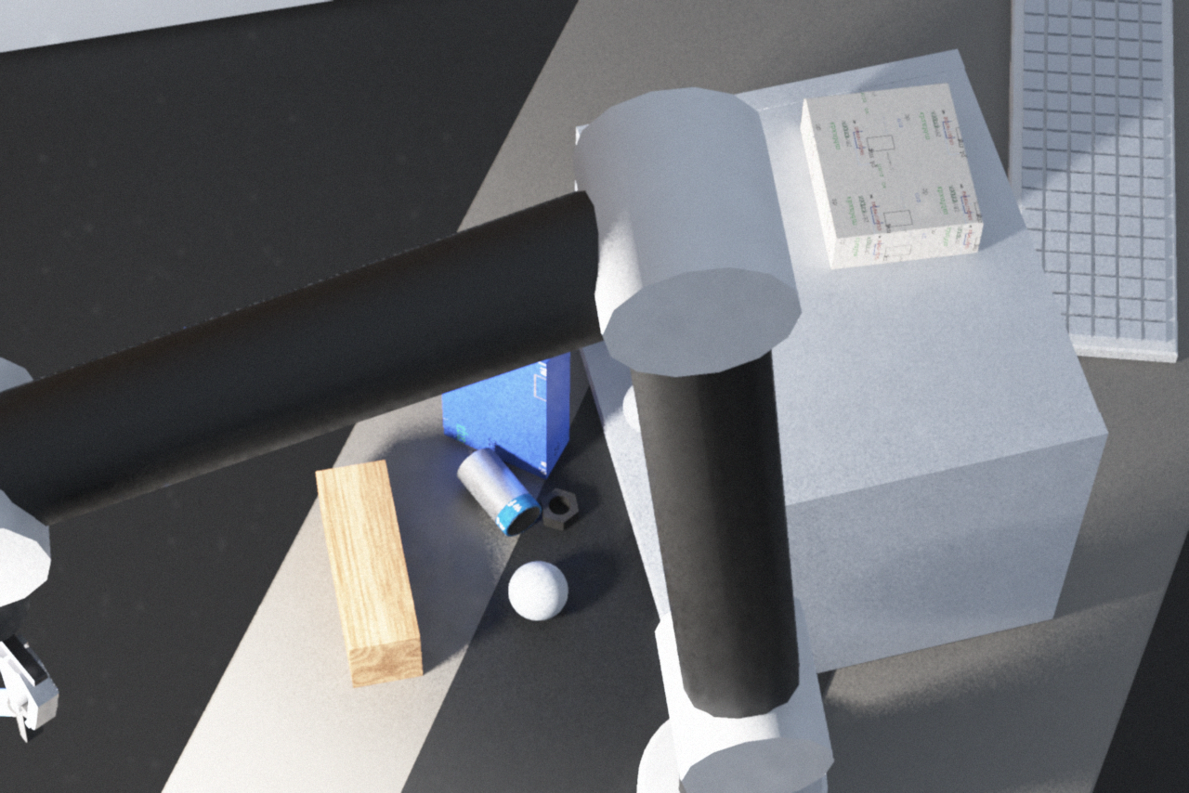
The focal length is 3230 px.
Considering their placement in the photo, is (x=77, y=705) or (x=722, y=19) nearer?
(x=722, y=19)

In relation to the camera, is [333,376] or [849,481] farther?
[849,481]

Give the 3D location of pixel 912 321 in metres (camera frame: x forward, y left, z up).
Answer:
(2.159, -0.213, 0.050)

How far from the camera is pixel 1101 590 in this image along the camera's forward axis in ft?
7.75

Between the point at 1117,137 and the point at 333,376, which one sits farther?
the point at 1117,137

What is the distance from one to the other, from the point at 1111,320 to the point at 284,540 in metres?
0.95

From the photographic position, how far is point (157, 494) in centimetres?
310.8

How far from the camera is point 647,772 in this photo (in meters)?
2.25

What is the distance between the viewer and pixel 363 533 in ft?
7.58

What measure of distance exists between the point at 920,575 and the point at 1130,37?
593 millimetres

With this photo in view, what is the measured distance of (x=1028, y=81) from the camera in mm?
2576

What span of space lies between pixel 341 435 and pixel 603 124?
1549mm

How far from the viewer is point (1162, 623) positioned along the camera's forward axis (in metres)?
3.05

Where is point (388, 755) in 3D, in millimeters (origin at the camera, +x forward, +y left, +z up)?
(2289, 146, -255)

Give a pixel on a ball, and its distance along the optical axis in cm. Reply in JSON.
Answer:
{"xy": [538, 591], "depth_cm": 230.9}

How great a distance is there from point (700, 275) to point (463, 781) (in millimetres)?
797

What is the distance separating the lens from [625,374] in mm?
2430

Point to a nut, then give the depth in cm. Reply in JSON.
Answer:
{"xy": [561, 500], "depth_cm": 238.5}

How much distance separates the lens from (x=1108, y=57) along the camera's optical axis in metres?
2.59
